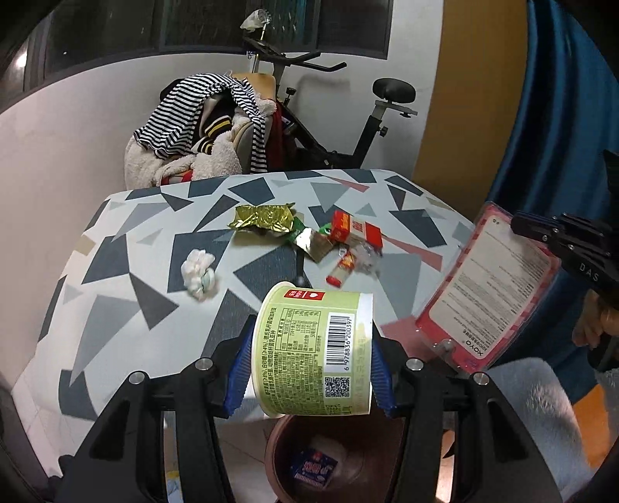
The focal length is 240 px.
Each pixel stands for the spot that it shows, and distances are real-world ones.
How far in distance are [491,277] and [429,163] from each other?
2.147 ft

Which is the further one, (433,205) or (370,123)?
(370,123)

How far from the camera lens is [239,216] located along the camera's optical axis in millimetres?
403

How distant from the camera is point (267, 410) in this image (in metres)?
0.104

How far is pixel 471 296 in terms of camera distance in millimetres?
196

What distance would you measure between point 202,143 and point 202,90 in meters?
0.218

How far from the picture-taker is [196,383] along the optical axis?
6.5cm

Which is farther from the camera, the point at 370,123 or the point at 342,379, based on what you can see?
the point at 370,123

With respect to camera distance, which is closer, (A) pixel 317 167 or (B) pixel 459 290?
(B) pixel 459 290

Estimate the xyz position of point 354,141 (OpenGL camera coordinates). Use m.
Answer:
(0.277, 0.691, -1.280)

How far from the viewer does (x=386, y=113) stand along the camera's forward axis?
110.1 centimetres

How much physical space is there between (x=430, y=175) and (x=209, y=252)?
73.0cm

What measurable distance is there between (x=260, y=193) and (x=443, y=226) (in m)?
0.437

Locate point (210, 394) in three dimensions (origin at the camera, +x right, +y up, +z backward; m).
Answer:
(-0.031, -0.044, -0.063)

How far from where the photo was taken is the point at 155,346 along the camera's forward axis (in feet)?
0.756

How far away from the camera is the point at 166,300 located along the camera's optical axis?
28.4 cm

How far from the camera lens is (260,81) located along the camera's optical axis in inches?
33.73
